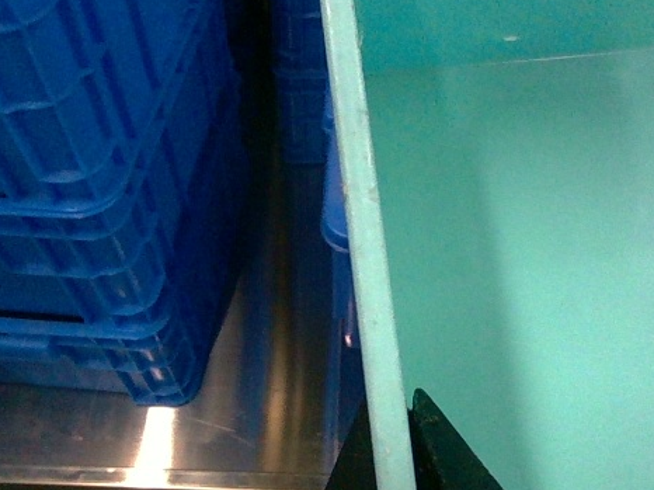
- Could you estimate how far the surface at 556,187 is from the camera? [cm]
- 17.2 cm.
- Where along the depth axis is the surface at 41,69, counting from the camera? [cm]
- 33.1 cm.
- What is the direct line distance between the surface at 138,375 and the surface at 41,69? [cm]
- 35.5 cm.
